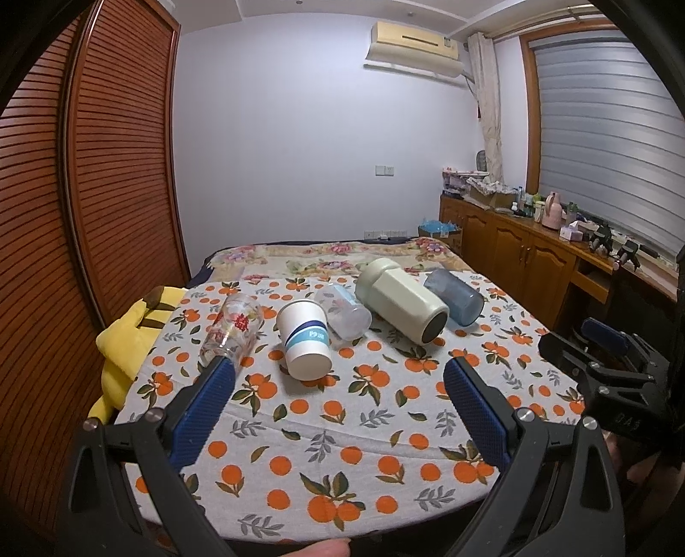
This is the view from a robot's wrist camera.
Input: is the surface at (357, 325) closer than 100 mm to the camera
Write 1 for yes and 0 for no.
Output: 0
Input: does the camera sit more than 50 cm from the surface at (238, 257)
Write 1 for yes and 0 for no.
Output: 1
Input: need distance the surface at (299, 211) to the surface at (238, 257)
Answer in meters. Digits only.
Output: 1.032
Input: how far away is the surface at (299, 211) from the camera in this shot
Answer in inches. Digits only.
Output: 87.0
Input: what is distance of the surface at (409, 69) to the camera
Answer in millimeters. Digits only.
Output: 1741
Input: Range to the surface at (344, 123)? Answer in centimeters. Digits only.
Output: 192.3
